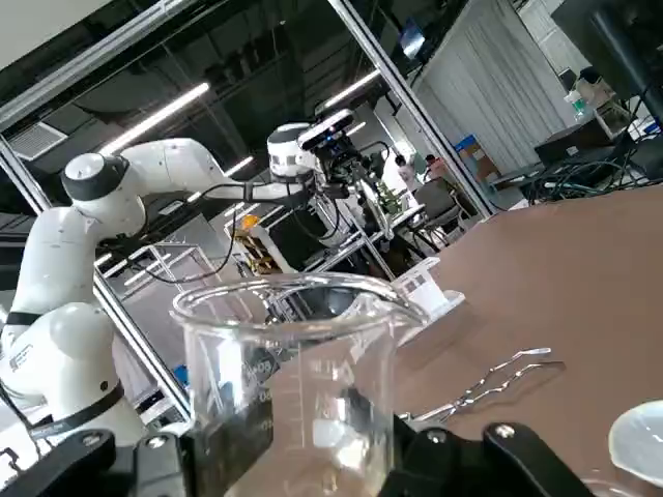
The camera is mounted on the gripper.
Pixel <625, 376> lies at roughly 35.1 cm from the camera.
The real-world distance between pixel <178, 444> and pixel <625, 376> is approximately 38.9 cm.
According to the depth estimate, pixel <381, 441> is 12.0 cm from the camera.
